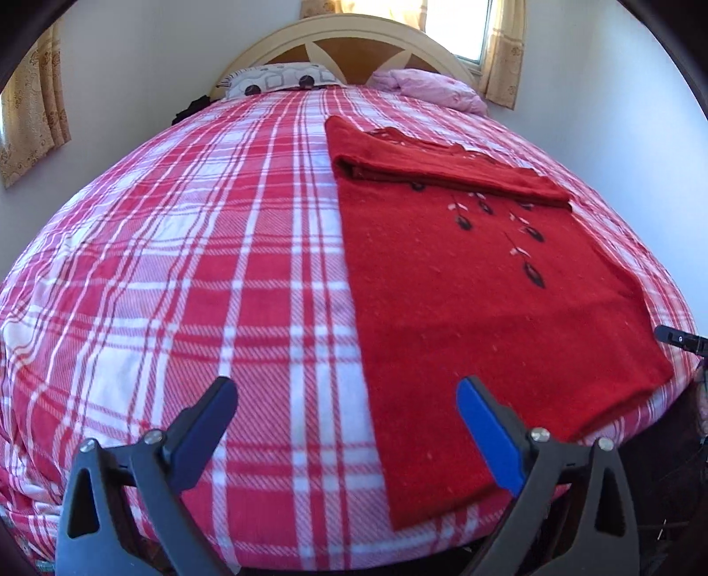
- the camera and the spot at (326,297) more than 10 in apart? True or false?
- false
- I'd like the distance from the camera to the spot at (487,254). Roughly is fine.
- 22 cm
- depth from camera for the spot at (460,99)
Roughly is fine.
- 106 cm
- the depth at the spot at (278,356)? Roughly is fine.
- 15 cm
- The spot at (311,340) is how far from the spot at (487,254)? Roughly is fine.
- 17 cm
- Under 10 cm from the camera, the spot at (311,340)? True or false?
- false
